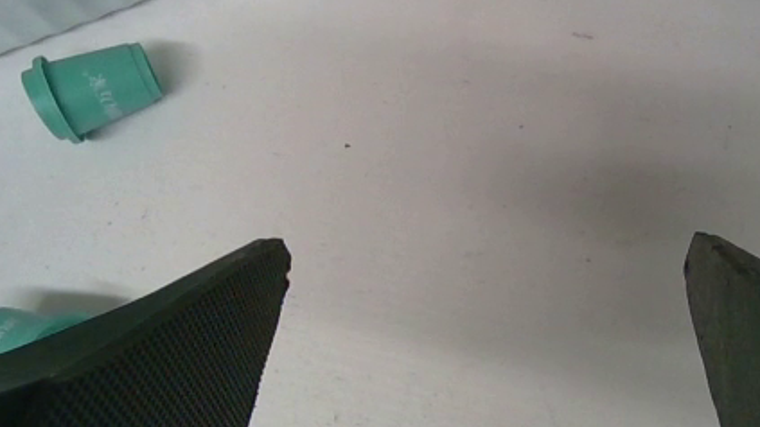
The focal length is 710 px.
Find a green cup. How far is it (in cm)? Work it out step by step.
Location: (83, 92)
Opposite edges: (37, 110), (146, 56)
Apparent size = √((146 − 37)² + (110 − 56)²) = 122 px
Physical size ≈ 4.4 cm
Depth = focal length × physical size ÷ apparent size = 710 × 4.4 ÷ 122 = 25.6 cm
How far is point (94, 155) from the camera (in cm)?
28.8
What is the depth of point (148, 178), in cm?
28.3
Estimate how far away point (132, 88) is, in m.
0.28
